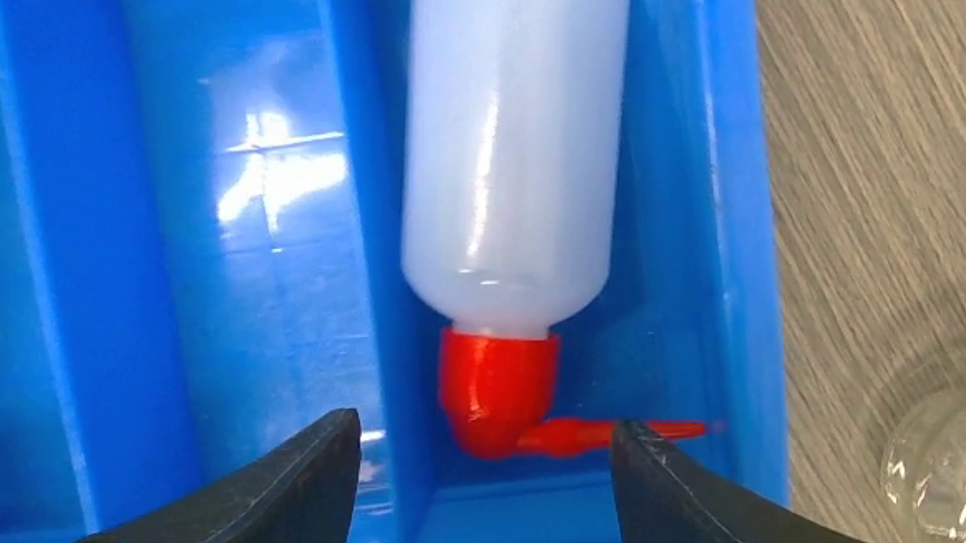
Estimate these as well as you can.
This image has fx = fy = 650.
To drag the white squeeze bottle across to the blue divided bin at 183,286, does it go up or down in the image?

down

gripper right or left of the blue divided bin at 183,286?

right

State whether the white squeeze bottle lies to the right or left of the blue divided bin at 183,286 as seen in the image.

right

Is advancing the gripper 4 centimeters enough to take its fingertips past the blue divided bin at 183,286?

no

